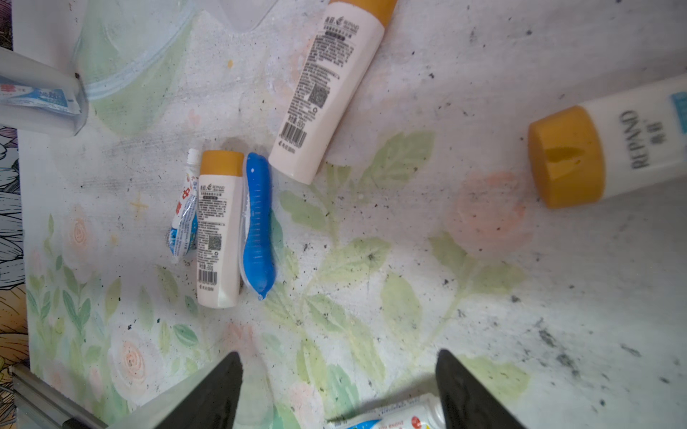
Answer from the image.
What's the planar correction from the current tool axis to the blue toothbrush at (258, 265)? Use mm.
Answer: 63 mm to the left / 24 mm down
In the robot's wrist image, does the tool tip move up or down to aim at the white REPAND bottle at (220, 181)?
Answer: up
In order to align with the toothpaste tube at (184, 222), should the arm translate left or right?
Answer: left
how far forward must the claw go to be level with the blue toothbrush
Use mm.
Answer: around 93 mm
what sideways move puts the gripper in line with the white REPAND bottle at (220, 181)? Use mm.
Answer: 94 mm to the left
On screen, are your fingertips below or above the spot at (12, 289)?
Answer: below
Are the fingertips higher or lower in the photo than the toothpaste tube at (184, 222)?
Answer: lower
